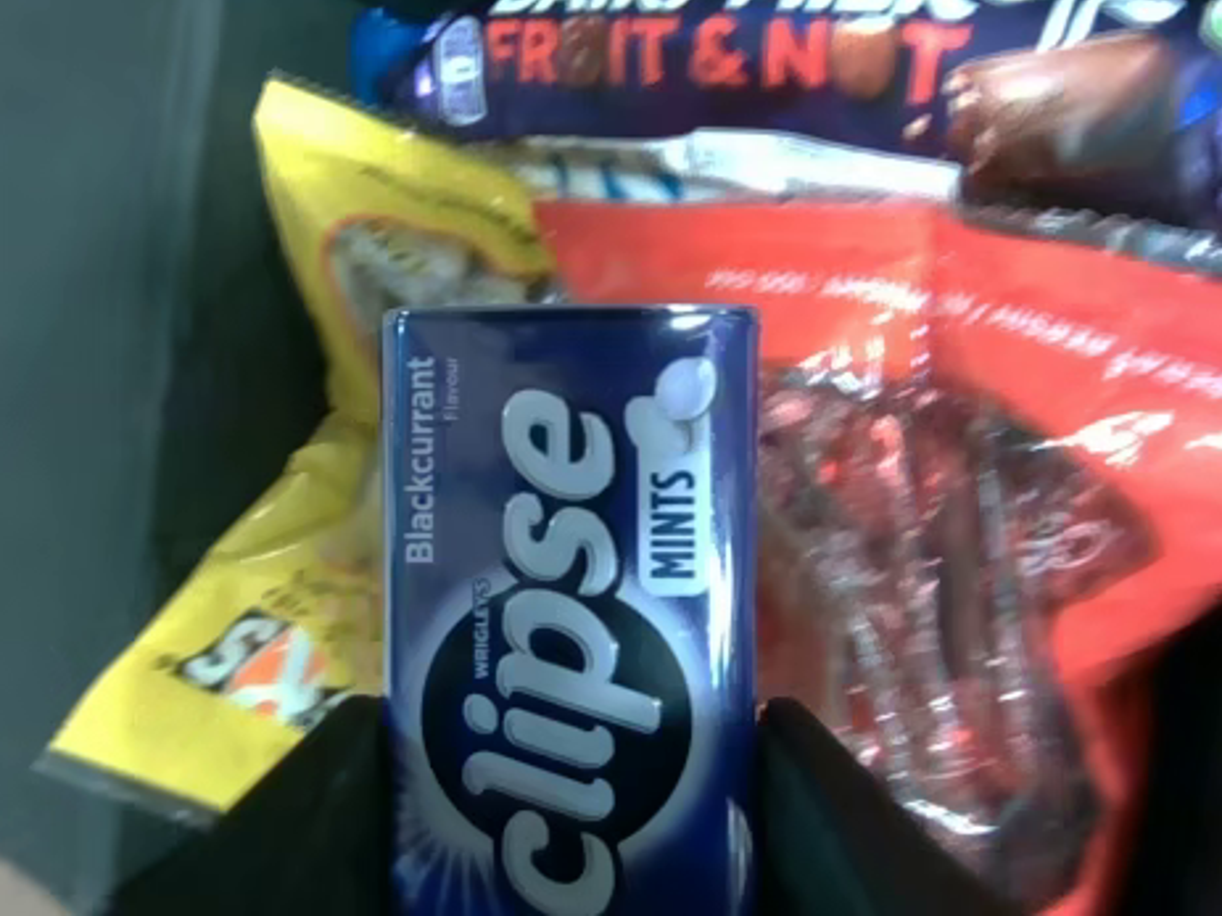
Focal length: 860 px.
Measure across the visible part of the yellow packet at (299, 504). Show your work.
Real size ≈ 14.5 cm
Edges: (196, 818), (421, 139)
Size in pixels = sqrt((421 - 196)^2 + (818 - 139)^2) = 715 px
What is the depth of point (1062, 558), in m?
0.10
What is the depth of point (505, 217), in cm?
15.1
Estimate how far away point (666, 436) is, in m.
0.08
